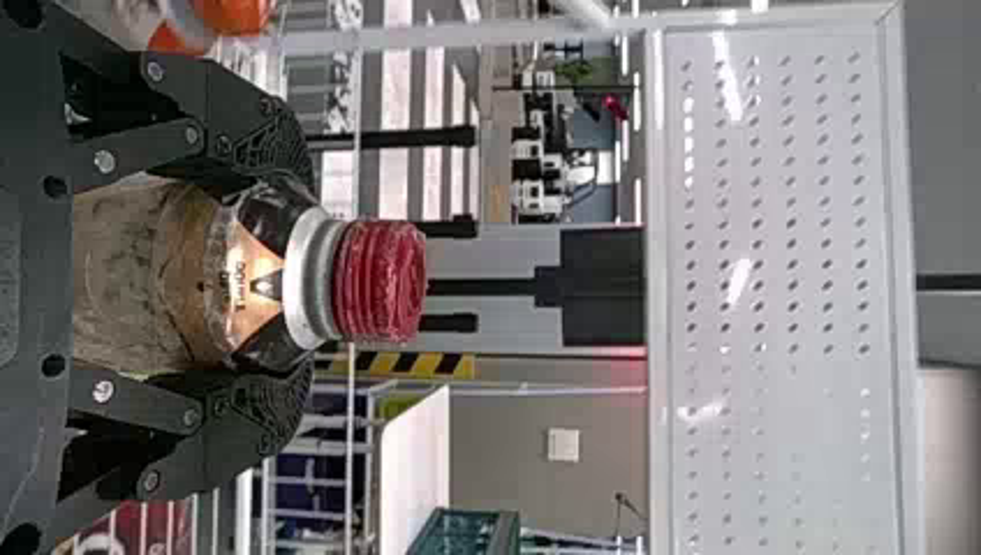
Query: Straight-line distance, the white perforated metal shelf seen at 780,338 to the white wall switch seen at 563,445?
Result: 173.4 cm.
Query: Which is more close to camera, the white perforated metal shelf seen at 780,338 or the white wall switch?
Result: The white perforated metal shelf.
